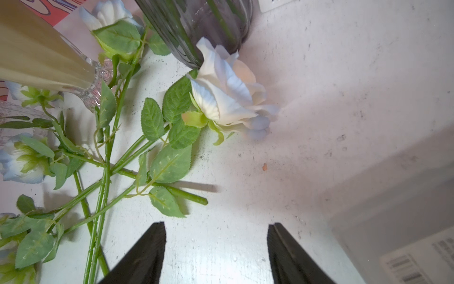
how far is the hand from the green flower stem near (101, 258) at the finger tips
My estimate: 0.224 metres.
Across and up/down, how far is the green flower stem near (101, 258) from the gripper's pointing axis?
Move the gripper 0.161 metres left and 0.142 metres down.
